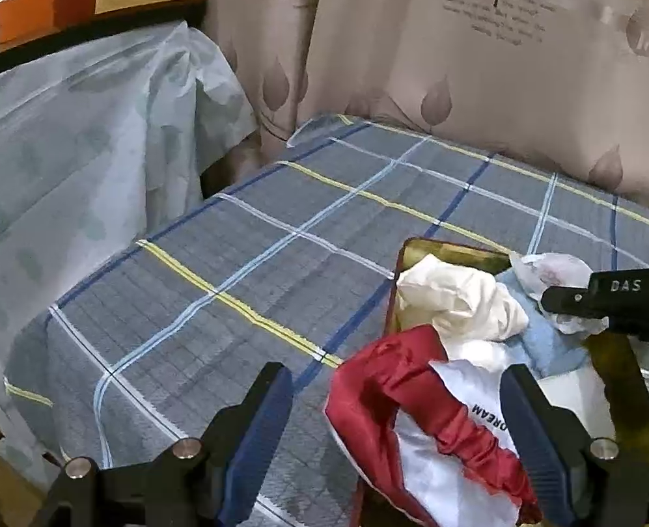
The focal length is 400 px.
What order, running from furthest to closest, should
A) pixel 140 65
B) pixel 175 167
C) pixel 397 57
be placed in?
pixel 175 167 > pixel 140 65 > pixel 397 57

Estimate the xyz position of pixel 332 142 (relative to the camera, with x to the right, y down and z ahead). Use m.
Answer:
(0.008, -0.175, 0.564)

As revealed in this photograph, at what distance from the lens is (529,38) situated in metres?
0.431

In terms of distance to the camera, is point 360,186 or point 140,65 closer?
point 360,186

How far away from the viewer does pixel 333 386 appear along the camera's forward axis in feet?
0.545

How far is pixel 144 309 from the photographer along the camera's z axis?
29.4cm

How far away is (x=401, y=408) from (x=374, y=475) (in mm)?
32

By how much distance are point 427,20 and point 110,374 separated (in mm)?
612

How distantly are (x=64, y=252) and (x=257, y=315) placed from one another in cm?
57.6

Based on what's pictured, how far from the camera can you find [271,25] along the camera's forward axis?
1.833 ft

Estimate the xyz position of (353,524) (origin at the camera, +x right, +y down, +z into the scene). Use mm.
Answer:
(8, 110, 143)

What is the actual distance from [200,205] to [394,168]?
25.4 cm

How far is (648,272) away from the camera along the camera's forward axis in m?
0.138

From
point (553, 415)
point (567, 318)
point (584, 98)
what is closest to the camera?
point (553, 415)

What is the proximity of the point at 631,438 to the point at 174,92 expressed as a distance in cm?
87.6

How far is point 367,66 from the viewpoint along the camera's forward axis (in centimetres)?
61.1

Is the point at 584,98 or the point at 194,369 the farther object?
the point at 584,98

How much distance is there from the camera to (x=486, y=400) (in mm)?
167

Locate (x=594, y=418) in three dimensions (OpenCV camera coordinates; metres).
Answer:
(0.152, 0.092, 0.180)

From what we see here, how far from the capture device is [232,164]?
0.928 meters

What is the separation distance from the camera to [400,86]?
0.615m

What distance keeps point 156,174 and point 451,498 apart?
79.7cm

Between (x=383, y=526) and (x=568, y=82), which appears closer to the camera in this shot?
(x=383, y=526)
